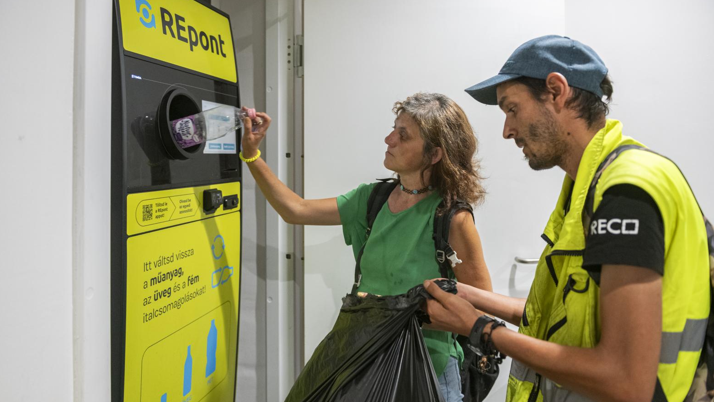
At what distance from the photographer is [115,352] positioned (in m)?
1.08

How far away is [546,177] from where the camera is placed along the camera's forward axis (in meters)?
1.89

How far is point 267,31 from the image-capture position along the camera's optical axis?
1912mm

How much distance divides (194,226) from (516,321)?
876mm

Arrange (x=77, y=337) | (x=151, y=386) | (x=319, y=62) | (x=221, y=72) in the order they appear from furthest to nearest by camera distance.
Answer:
(x=319, y=62), (x=221, y=72), (x=151, y=386), (x=77, y=337)

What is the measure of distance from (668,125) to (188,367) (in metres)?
1.97

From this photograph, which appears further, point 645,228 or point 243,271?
point 243,271

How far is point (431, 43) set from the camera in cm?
184

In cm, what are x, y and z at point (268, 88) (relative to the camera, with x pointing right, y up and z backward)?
(-35, 45, -192)

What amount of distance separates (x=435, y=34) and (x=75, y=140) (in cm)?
131

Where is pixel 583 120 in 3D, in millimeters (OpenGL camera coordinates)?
(451, 159, -968)

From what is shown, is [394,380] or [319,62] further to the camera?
[319,62]

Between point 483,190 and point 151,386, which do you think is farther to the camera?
point 483,190

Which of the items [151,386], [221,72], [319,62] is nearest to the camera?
[151,386]

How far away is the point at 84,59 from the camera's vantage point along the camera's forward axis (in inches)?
38.7

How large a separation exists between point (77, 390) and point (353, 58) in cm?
137

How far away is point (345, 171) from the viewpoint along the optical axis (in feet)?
6.15

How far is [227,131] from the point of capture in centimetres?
146

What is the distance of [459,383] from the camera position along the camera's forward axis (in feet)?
4.51

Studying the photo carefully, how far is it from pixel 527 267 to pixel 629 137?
1109 mm

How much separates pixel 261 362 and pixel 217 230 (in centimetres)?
82

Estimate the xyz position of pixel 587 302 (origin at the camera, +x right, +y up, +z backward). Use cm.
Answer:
(40, -18, -84)

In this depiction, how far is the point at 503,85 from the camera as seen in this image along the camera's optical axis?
1056 millimetres
